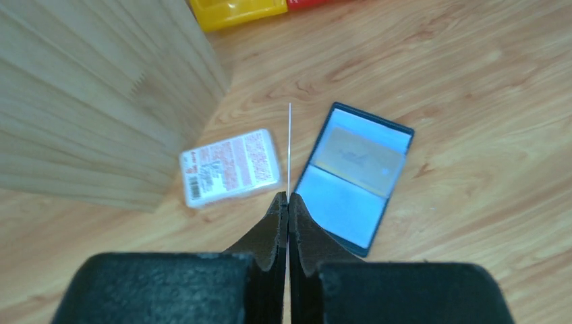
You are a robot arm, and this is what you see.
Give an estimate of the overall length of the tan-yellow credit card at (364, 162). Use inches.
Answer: Around 3 inches, longest side.
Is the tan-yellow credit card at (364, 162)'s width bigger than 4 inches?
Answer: no
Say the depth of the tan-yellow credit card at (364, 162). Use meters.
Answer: Roughly 0.33 meters from the viewpoint.
